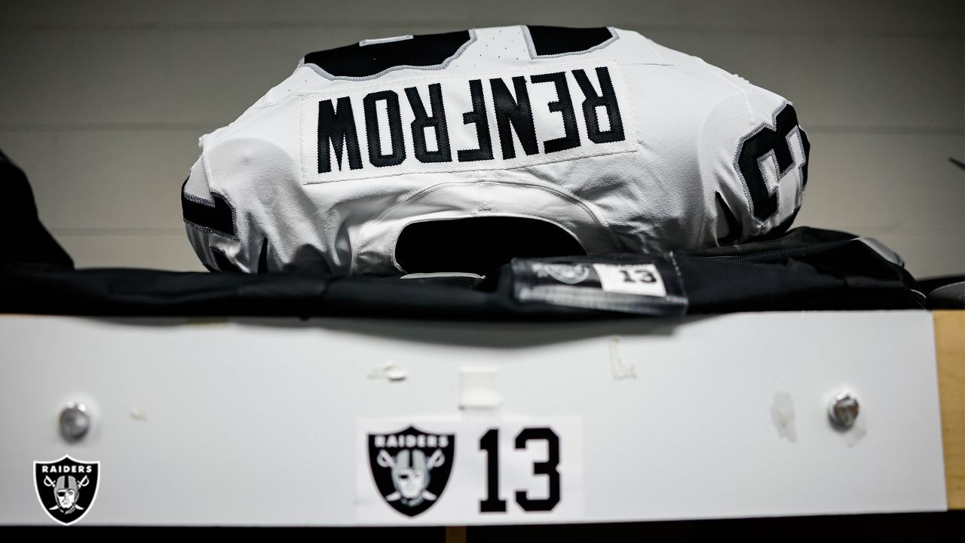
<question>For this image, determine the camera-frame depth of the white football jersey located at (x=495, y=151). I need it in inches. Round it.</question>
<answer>24in.</answer>
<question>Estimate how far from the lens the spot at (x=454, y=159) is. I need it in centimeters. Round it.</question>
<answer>62cm.</answer>
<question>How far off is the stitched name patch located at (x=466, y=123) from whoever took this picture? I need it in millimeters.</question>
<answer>624mm.</answer>
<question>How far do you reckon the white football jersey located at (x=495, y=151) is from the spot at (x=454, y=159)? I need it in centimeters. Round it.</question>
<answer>3cm.</answer>
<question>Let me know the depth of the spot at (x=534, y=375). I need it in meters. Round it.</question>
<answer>0.53m.</answer>
